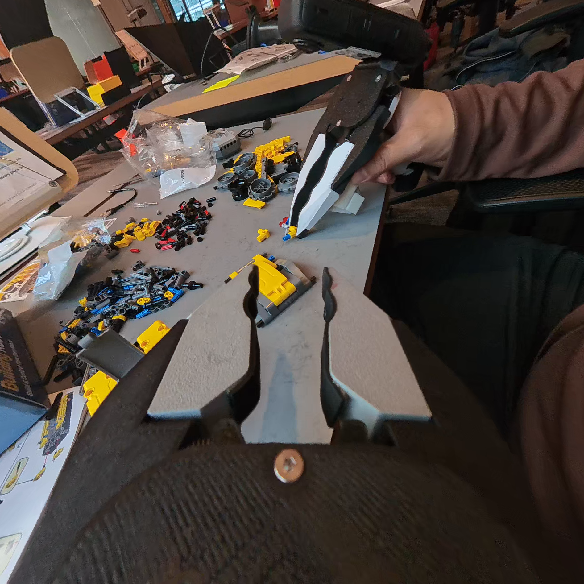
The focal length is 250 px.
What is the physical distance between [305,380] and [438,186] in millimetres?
1234

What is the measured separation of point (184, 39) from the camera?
2.790 ft

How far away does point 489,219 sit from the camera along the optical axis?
1.954ft

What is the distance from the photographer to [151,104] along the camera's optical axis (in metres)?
0.759

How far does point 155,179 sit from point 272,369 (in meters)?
0.522

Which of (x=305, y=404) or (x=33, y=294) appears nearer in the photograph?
(x=305, y=404)

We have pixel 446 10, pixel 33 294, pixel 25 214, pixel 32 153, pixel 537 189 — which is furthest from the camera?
pixel 446 10

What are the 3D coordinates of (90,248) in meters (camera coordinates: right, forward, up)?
(-0.281, 0.346, 0.060)

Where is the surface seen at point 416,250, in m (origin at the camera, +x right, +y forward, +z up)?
(0.177, 0.351, 0.057)

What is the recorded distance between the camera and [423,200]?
4.337 ft

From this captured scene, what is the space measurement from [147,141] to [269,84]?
11.73 inches

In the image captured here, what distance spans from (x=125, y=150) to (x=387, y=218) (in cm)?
115.8

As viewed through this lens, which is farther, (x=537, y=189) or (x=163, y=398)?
(x=537, y=189)

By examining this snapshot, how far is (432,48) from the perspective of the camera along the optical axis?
7.431 feet

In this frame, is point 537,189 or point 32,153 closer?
point 537,189

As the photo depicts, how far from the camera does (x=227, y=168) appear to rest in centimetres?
48.0

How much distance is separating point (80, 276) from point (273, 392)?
357 millimetres

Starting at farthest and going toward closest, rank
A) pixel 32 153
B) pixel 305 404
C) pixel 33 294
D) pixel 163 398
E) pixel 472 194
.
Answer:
1. pixel 32 153
2. pixel 33 294
3. pixel 472 194
4. pixel 305 404
5. pixel 163 398

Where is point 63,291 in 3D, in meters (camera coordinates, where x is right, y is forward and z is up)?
(-0.319, 0.347, 0.000)

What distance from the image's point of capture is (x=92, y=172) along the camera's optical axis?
348.1 cm

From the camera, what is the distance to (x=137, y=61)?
4.339m

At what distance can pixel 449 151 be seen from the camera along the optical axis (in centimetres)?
23.7

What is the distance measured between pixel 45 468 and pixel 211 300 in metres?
0.211
